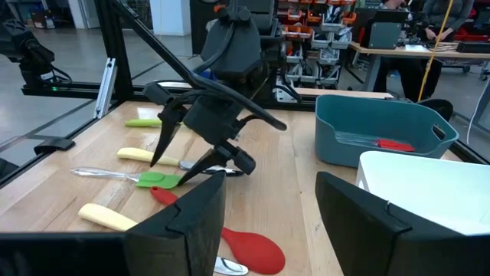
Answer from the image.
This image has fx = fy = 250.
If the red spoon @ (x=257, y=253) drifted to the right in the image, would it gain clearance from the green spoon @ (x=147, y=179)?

Yes

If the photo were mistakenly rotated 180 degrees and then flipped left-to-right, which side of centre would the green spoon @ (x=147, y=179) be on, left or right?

Left

